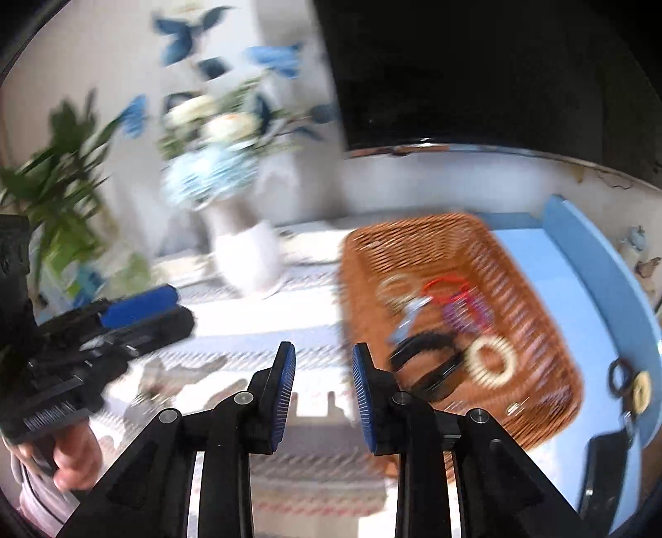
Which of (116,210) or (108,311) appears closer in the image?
(108,311)

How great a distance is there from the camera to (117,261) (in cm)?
32.5

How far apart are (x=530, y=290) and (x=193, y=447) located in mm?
286

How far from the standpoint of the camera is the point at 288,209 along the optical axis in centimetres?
43.8

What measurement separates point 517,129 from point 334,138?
26.3cm

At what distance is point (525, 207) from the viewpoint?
1.221 feet

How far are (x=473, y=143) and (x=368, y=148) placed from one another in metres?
0.129

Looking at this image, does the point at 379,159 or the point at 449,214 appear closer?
the point at 449,214

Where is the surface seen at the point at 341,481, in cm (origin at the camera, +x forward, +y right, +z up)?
(17.8, 1.4, -17.9)

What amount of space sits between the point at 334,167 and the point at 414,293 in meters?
0.236

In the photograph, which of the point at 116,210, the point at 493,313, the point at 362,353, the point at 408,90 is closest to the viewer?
the point at 362,353

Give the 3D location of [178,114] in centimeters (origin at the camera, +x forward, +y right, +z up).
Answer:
(19.3, -15.6, 17.9)

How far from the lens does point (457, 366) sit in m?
0.176

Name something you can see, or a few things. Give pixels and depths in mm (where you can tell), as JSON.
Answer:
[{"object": "cream ring", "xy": [492, 364]}, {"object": "oblong brown wicker basket", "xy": [538, 331], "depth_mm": 178}, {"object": "black band", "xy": [426, 352]}]

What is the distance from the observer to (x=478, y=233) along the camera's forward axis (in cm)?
28.3

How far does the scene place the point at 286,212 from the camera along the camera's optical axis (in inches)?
17.41

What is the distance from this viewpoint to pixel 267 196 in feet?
1.386

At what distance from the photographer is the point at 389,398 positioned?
0.078 m
